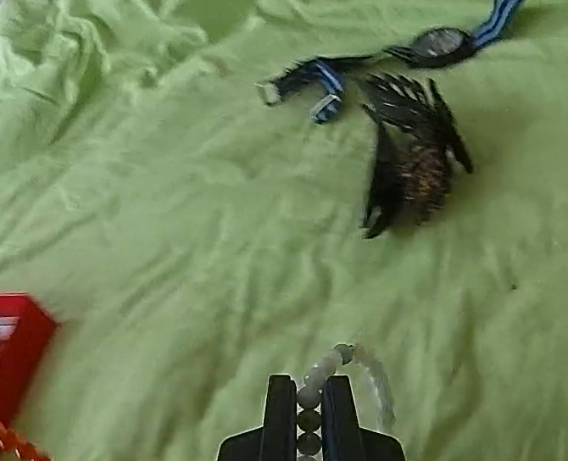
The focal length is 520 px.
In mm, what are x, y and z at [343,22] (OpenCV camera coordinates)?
(46, -165, 387)

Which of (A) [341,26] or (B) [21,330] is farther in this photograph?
(A) [341,26]

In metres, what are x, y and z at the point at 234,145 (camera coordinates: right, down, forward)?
(-0.033, -0.057, 0.347)

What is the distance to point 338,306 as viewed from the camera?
22.3cm

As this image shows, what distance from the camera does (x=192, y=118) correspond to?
40.1cm

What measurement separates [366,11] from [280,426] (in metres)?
0.359

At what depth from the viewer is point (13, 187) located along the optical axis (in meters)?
0.513

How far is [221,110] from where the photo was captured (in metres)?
0.387

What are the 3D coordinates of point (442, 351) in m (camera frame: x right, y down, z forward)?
(0.060, 0.045, 0.186)

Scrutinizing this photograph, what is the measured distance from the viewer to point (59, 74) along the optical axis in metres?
0.547

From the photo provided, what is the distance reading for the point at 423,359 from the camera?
0.615ft

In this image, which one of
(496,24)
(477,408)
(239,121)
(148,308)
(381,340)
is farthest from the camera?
(239,121)

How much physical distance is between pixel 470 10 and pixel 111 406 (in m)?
0.341

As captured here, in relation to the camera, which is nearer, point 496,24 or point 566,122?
point 566,122

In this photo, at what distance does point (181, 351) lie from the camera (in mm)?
243

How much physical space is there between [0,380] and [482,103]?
32.0cm

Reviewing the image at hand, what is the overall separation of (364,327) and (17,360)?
210 millimetres

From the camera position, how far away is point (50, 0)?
0.582 meters

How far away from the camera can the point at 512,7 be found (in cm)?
28.2

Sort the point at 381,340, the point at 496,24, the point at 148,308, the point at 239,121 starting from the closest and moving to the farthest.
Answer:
the point at 381,340 < the point at 148,308 < the point at 496,24 < the point at 239,121

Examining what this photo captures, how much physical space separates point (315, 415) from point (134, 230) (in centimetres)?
24.7

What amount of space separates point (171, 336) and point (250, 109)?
18.6 centimetres

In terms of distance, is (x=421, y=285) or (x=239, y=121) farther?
(x=239, y=121)
